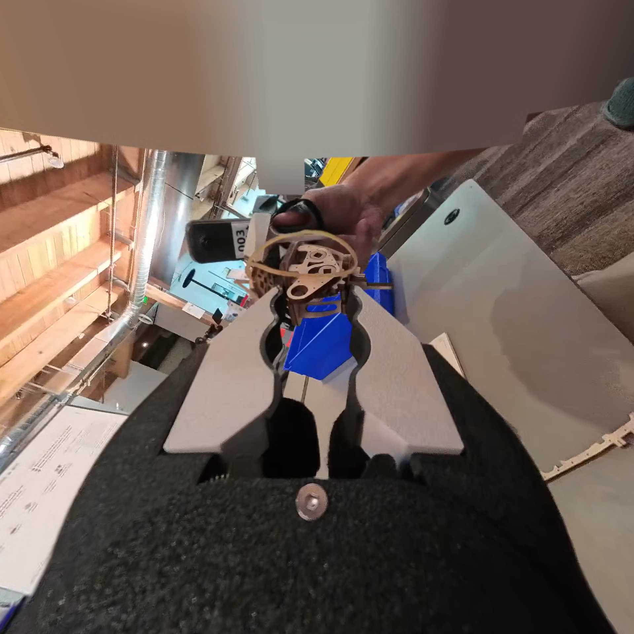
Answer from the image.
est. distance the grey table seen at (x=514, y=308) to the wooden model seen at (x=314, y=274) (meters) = 0.29
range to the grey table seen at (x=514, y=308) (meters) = 0.30
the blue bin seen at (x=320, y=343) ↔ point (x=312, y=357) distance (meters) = 0.06
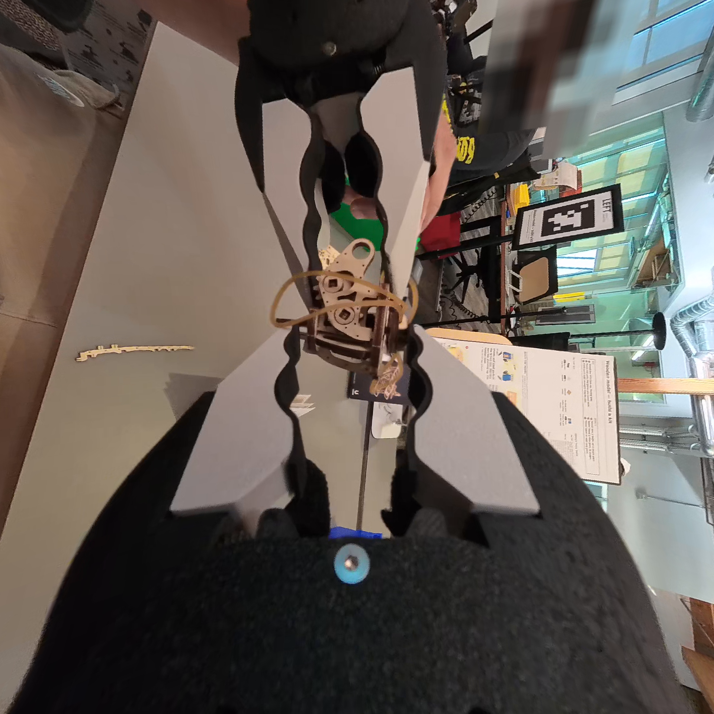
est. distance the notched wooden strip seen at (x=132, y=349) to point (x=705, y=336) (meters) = 6.39
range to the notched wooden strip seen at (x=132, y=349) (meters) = 0.34
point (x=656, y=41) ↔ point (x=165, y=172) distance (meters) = 7.08
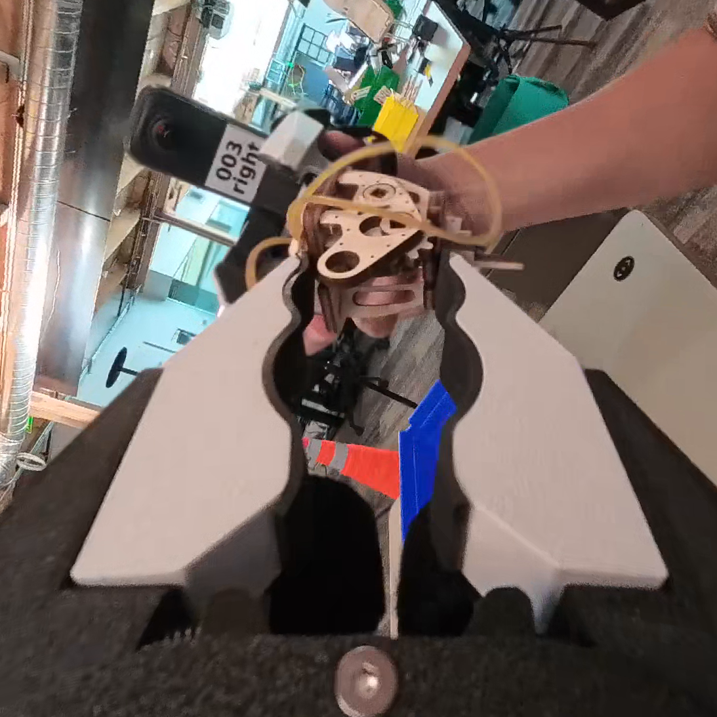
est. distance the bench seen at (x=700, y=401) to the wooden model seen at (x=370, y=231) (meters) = 0.50
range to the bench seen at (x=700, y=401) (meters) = 0.50
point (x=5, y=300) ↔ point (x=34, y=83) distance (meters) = 2.24
